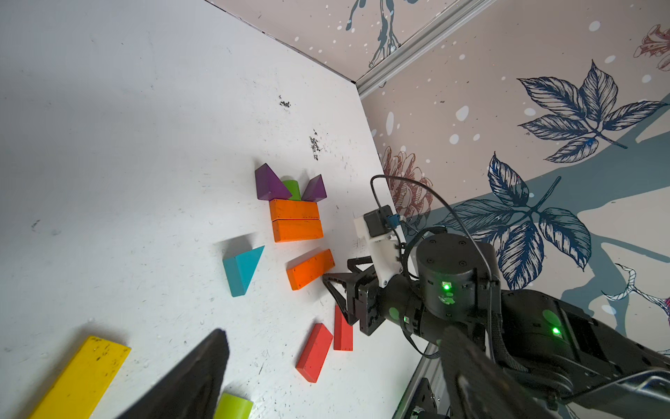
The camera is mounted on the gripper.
Only counting the approach direction, the lime-green cube seen at column 291, row 189 is forward of the fingertip plane by 28 cm.
Relative to the end effector, the lime-green cube seen at column 291, row 189 falls on the left.
